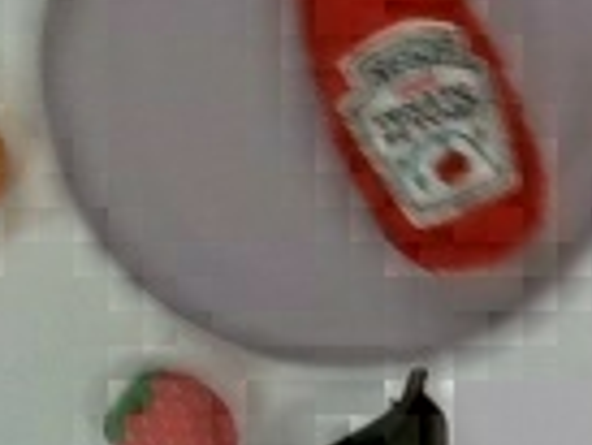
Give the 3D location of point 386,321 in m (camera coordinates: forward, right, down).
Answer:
(0.551, 0.037, 0.041)

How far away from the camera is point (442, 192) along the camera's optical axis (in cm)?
50.5

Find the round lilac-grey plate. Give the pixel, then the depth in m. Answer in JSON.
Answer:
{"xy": [162, 118], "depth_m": 0.561}

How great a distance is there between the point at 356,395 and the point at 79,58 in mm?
180

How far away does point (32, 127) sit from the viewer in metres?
0.59

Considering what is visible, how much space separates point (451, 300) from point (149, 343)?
0.424ft

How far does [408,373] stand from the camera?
1.827 feet

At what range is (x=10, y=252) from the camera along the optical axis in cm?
58.4

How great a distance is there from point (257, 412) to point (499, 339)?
0.11 meters

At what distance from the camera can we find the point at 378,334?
1.809ft

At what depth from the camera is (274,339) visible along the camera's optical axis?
0.56m

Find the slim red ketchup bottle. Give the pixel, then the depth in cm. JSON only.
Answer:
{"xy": [404, 45], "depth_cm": 50.3}

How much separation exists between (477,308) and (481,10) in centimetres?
12.4

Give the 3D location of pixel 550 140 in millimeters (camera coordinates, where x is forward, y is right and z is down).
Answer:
(544, 105, -34)

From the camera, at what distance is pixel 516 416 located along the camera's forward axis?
1.811 ft

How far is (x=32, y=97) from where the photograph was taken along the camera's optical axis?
583 mm
